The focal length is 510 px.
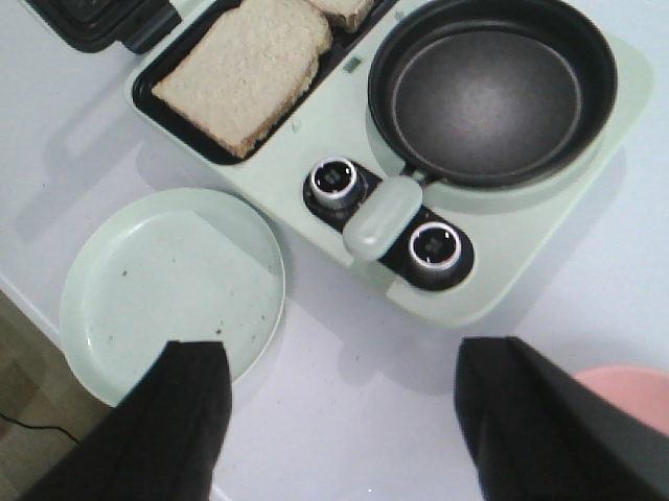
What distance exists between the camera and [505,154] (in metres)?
0.355

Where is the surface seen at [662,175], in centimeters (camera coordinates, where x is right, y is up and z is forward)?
(25.4, 4.8, 39.9)

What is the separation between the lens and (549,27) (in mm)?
382

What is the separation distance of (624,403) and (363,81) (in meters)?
0.282

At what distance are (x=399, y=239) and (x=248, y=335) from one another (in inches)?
5.62

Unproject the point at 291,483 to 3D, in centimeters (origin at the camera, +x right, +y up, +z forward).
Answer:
(-2.8, -17.1, 36.0)

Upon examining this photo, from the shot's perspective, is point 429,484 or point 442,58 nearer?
point 429,484

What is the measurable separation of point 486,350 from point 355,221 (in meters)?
0.211

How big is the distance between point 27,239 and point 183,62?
0.217m

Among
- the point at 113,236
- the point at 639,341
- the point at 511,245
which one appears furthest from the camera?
the point at 113,236

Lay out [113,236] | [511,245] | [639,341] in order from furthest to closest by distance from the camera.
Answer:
[113,236], [639,341], [511,245]

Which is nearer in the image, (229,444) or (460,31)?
(229,444)

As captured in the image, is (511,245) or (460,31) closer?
(511,245)

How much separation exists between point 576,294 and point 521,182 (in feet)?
0.325

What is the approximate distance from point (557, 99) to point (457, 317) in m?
0.175

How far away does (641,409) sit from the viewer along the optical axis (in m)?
0.319

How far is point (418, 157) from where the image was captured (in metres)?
0.360

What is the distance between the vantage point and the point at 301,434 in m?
0.370

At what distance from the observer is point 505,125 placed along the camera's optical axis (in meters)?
0.366

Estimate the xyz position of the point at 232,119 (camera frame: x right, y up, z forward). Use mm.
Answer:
(-73, 88, 382)

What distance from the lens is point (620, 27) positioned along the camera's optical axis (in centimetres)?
45.1

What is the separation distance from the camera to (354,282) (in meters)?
0.404

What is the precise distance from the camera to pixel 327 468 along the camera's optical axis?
360 millimetres
